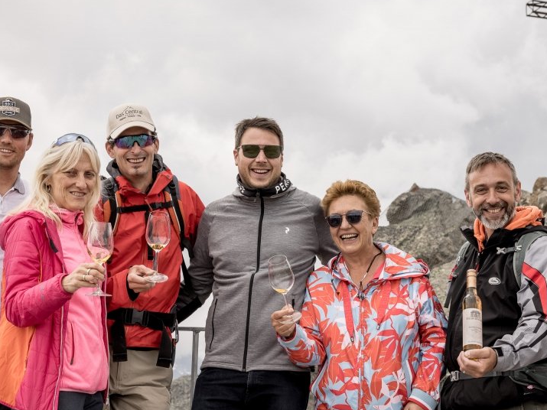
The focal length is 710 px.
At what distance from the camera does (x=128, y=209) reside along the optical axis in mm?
4358

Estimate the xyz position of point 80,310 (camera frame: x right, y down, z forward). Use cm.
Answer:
(-96, 53, 359)

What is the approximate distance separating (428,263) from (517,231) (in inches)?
543

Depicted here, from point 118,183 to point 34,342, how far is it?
1.30 metres

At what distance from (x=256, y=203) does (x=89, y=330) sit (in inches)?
52.0

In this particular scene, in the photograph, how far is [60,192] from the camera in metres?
3.73

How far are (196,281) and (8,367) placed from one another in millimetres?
1380

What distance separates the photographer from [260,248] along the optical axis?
4249mm

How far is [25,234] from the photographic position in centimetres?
350

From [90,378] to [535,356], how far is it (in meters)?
2.22

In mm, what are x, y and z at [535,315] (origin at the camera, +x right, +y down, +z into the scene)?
(1342, 566, 3553)

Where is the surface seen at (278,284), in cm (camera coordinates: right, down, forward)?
(3, 43, 381)

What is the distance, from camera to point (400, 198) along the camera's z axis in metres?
20.6

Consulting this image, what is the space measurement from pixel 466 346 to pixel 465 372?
0.64 ft

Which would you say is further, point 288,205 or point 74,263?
point 288,205

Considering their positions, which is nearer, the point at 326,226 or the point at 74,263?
the point at 74,263

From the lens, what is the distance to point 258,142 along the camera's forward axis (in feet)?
14.4

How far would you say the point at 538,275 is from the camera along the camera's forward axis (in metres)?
3.60

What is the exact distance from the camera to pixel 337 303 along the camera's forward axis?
3929 millimetres

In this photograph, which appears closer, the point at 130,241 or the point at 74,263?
the point at 74,263

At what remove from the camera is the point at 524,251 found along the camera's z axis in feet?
12.1
